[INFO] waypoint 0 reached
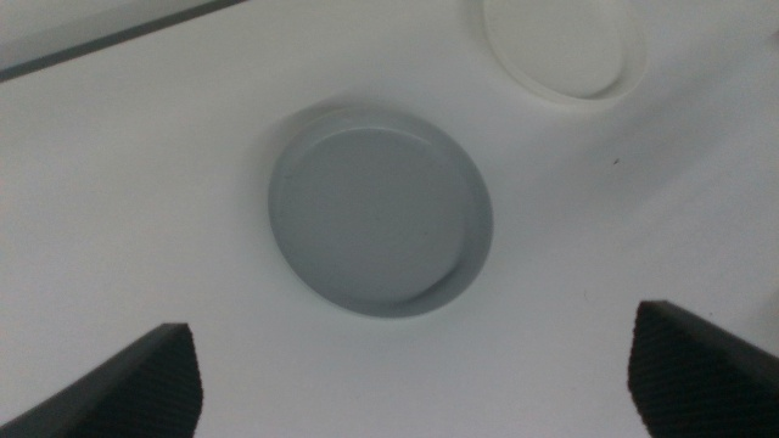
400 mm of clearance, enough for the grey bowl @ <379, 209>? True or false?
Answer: True
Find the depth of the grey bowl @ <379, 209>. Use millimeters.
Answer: 453
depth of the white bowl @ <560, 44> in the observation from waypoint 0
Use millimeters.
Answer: 585
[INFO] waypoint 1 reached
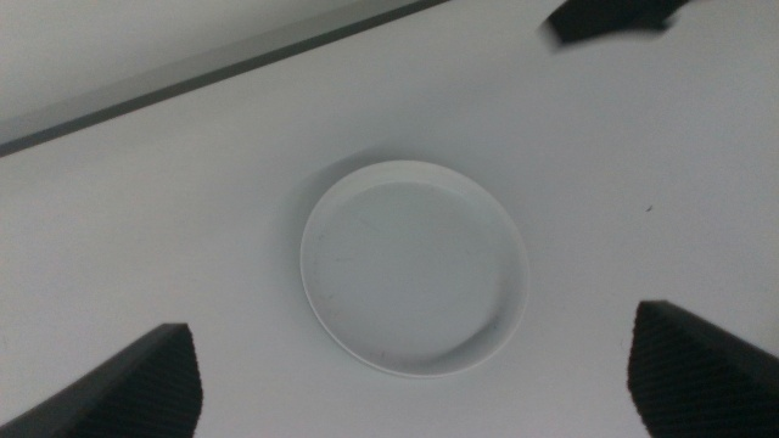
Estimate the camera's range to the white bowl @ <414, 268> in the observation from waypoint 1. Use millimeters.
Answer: 458
